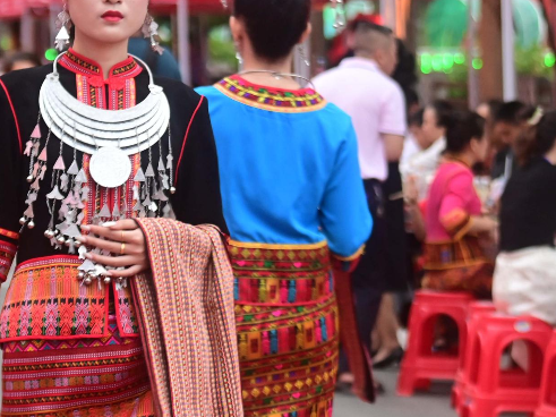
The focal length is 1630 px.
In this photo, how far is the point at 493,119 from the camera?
9.57m

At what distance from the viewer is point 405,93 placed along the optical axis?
973 cm

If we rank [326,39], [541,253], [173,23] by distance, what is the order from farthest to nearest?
[173,23]
[326,39]
[541,253]

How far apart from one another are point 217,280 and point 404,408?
507 centimetres

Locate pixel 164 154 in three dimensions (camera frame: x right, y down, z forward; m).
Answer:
(-0.24, -0.12, 3.48)

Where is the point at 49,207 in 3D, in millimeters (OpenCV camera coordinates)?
(-475, -1, 3376)

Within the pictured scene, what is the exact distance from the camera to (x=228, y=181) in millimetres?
4540

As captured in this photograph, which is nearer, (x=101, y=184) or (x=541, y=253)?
(x=101, y=184)

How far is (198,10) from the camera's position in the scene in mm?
21982

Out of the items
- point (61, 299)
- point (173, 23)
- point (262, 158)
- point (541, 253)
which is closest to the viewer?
point (61, 299)

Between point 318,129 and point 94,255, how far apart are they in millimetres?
1376

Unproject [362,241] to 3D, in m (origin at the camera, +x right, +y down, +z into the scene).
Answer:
(0.24, 0.10, 4.66)

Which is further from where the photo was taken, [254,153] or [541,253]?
[541,253]

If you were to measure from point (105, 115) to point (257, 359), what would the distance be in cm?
120

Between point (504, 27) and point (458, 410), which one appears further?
point (504, 27)

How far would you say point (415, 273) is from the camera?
9724 mm

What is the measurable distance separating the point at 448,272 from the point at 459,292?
0.12 metres

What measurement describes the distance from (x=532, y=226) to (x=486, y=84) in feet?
34.4

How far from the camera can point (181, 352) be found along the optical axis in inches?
132

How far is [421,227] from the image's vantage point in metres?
9.18

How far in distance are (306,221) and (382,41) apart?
385 cm

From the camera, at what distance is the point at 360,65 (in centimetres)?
807

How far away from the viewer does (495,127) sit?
913cm
